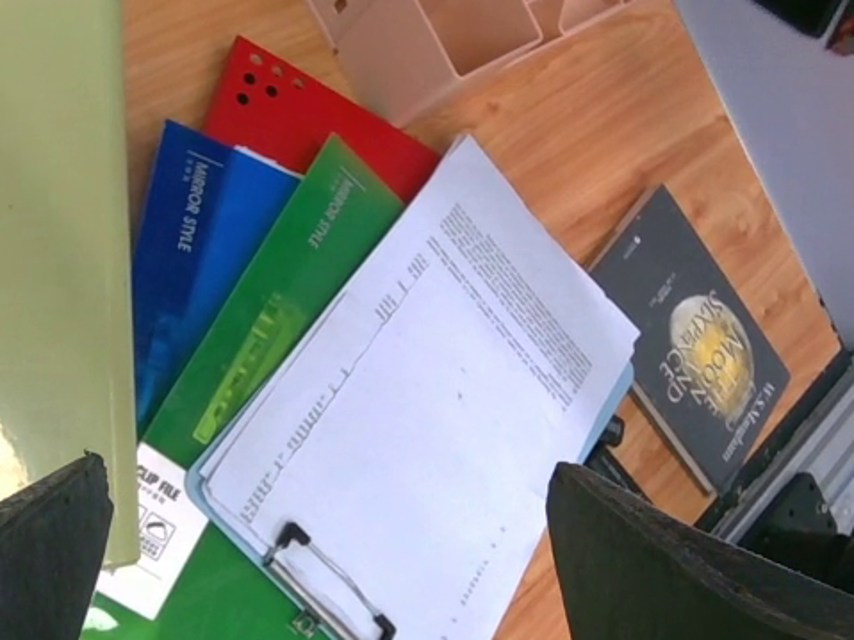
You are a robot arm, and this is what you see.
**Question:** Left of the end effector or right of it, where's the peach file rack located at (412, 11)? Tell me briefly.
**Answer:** Easy: right.

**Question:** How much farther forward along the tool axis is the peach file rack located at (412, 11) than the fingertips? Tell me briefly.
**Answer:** Roughly 371 mm.

